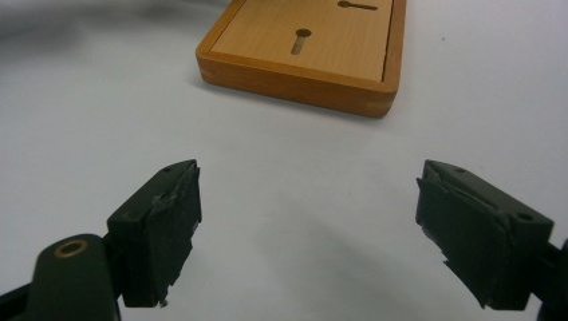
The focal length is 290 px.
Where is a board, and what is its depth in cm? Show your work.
Pixel: (268, 36)
Edge pixels: (197, 58), (401, 58)
Apparent size = 401 - 197 = 204 px
Physical size: about 12.2 cm
Distance from the camera = focal length * physical size / apparent size = 290 * 12.2 / 204 = 17.3 cm
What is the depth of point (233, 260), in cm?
12.9
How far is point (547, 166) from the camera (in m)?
0.16
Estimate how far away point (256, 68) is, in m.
0.17
